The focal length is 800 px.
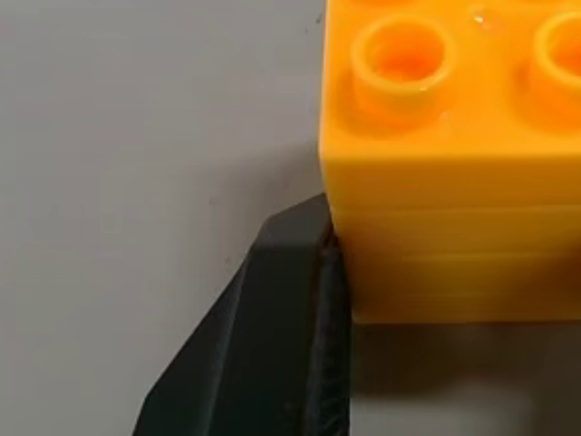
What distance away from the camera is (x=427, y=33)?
74 mm

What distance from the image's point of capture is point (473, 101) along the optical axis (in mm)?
74

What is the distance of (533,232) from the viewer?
81 mm

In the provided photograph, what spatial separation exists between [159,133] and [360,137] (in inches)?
1.77

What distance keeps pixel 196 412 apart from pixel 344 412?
0.024 metres

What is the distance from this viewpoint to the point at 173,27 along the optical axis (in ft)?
0.400

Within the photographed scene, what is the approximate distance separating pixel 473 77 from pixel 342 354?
35 mm

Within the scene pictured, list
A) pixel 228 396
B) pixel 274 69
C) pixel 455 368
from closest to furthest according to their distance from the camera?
pixel 228 396 → pixel 455 368 → pixel 274 69

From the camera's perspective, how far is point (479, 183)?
0.244ft

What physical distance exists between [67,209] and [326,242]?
0.038 m

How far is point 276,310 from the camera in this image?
0.247 feet

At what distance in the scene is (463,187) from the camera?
0.246 feet

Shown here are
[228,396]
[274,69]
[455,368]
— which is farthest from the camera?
[274,69]

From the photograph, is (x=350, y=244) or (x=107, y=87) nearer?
(x=350, y=244)

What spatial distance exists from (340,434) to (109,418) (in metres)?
0.026

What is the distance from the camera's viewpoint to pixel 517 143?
0.070m

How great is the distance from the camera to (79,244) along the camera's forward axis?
0.104 meters

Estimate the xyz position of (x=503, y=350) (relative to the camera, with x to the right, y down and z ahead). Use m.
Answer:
(0.024, 0.015, 0.088)

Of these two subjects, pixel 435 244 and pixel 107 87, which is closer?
pixel 435 244

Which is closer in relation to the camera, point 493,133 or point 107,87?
point 493,133

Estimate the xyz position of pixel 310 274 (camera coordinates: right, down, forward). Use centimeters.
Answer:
(0.2, 0.5, 7.9)

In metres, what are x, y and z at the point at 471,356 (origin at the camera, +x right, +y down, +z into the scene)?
(0.020, 0.015, 0.088)
